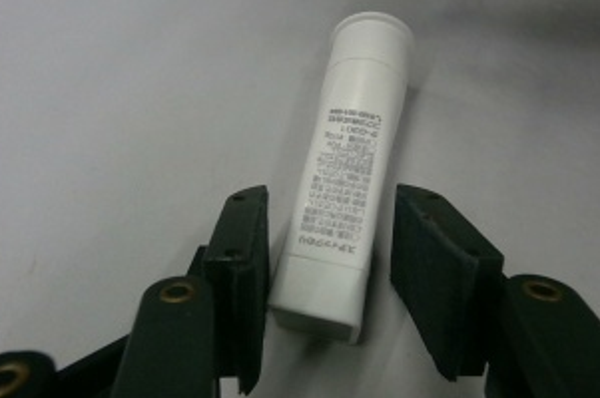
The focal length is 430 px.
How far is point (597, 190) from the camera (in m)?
0.121
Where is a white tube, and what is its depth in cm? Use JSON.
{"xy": [315, 299], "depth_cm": 9.3}
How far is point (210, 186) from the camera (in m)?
0.128
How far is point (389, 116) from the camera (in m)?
0.115
